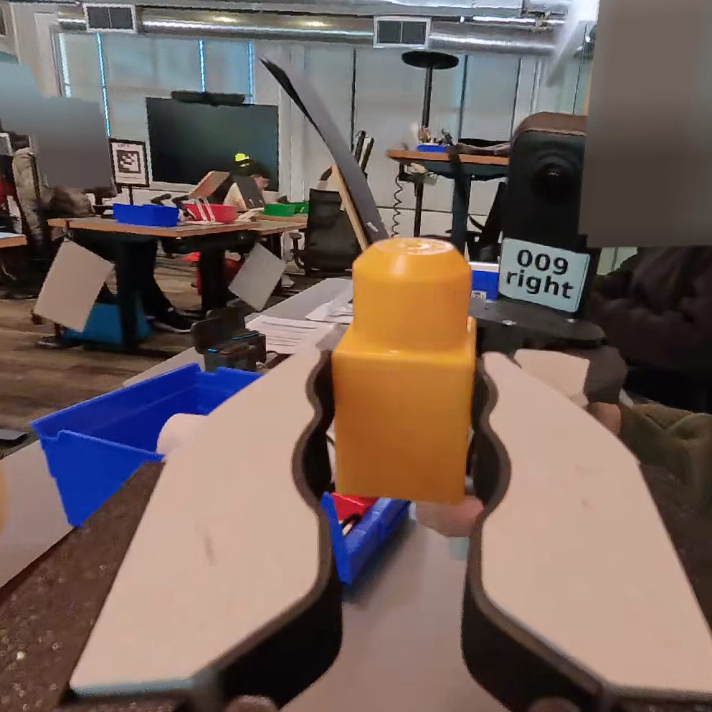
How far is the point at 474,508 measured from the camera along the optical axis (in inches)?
9.41

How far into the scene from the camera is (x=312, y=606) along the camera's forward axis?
0.224 ft

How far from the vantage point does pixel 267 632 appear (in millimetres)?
65

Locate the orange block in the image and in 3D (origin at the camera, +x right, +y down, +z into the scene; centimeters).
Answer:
(404,388), at (1.1, 0.8, 12.4)

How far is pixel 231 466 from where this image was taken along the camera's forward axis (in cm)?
9.2

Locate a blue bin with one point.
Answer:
(105, 433)

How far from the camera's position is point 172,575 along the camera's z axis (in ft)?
0.243

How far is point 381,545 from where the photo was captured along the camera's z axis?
20.05 inches

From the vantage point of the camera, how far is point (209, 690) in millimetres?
60

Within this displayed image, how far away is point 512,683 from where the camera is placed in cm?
6.7
